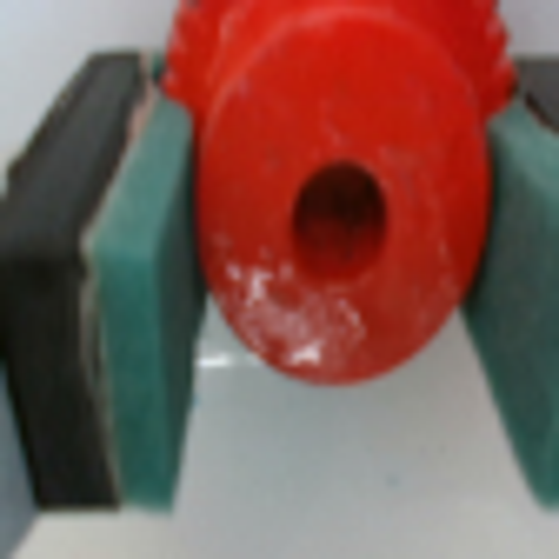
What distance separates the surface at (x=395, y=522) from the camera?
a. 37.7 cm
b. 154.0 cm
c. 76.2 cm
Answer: a
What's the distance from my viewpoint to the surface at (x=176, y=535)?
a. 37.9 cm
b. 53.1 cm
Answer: a
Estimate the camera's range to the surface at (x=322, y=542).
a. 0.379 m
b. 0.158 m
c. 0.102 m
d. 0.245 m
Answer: a
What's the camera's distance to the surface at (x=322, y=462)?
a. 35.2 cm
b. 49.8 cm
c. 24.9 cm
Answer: a
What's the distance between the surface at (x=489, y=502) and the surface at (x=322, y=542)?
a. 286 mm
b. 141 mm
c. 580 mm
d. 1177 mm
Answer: b
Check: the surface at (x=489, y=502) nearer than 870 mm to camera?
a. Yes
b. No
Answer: a
